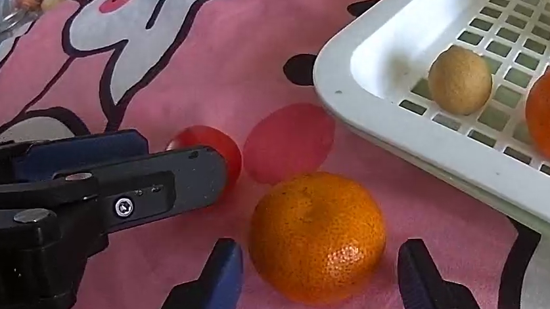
Input: In this photo, which edge of the small brown fruit at (458, 75) faces toward the large orange at (317, 232): left or right?
Output: left
Input: Suppose the image were accidentally flipped horizontally. Would the large orange at (317, 232) then show up to the left or right of the small brown fruit at (458, 75)?
Output: right
